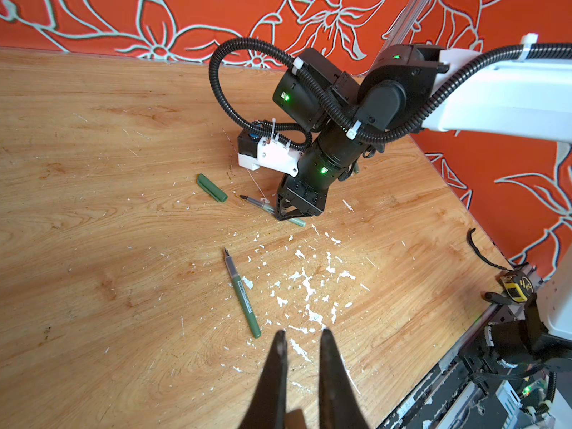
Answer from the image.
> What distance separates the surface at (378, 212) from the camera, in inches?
The camera is 20.1in from the surface at (378, 212).
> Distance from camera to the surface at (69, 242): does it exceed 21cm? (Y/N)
Y.
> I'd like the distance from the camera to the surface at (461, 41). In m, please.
The surface at (461, 41) sits about 0.621m away.
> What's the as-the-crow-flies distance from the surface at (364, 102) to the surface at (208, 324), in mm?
Looks like 303mm.
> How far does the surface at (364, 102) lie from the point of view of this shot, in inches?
I'd estimate 9.2in.
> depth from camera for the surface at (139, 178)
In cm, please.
Around 37.4cm.
